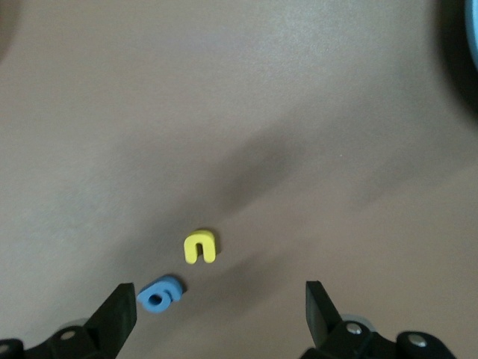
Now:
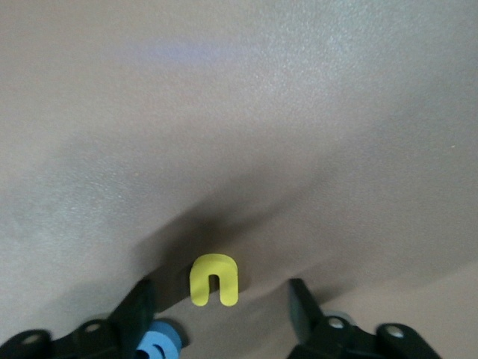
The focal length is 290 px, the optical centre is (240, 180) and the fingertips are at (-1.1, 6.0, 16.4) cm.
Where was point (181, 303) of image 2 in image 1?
[179, 263]
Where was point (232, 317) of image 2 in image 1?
[214, 271]
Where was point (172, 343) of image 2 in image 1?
[176, 288]
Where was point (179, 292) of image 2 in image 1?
[178, 256]
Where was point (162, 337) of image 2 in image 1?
[169, 285]
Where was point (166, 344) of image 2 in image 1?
[172, 289]
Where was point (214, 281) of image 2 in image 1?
[199, 247]
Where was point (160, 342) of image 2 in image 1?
[168, 288]
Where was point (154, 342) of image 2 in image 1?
[164, 289]
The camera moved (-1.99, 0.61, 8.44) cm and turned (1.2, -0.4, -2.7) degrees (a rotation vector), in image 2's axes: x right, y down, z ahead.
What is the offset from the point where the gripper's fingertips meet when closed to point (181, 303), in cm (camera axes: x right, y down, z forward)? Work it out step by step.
Match in image 1: (179, 263)
Lens distortion: small
With the camera's turn undone = (179, 263) rotated by (-1.2, 0.4, 2.7) degrees = (177, 267)
Parallax in y = 267 - 303 = -36 px
Pixels from centre = 267 - 180 = 87 px
Depth = (focal length * move down - pixels from centre * move ahead) / parallax = (290 * 0.61 - 87 * 8.44) / (-36) = (176.9 - 734.28) / (-36) = -557.38 / (-36) = 15.5 cm
Right of the camera = (x - centre x) * depth / focal length = (181 - 240) * 15.5 / 290 = -3.2 cm
Down from the camera = (y - centre y) * depth / focal length = (303 - 180) * 15.5 / 290 = 6.6 cm
From the fingertips = (right, down, depth) - fingertips = (-3.2, 6.6, 15.5) - (-1.1, 6.0, 16.4) = (-2.1, 0.6, -0.9) cm
Between the fingers? maybe
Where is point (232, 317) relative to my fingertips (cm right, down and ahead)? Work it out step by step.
Match in image 1: (214, 271)
Lens distortion: small
With the camera's turn undone = (214, 271) rotated by (-1.2, 0.4, 2.7) degrees = (211, 276)
Parallax in y = 276 - 317 = -41 px
Pixels from centre = 276 - 180 = 96 px
Depth = (focal length * move down - pixels from centre * move ahead) / parallax = (290 * 0.61 - 96 * 8.44) / (-41) = (176.9 - 810.24) / (-41) = -633.34 / (-41) = 15.4 cm
Right of the camera = (x - centre x) * depth / focal length = (232 - 240) * 15.4 / 290 = -0.4 cm
Down from the camera = (y - centre y) * depth / focal length = (317 - 180) * 15.4 / 290 = 7.3 cm
From the fingertips = (right, down, depth) - fingertips = (-0.4, 7.3, 15.4) - (-1.1, 6.0, 16.4) = (0.7, 1.3, -1.0) cm
Between the fingers? maybe
